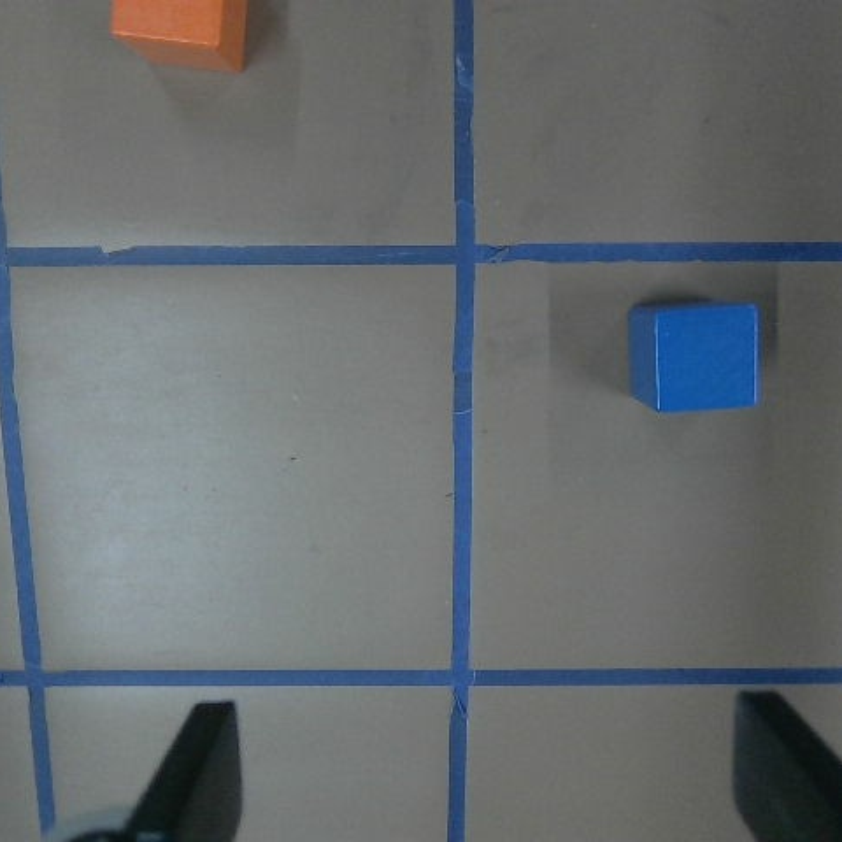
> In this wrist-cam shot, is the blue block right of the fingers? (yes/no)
yes
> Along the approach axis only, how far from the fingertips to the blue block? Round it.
9 inches
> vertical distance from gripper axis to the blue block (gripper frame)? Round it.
up: 3 inches
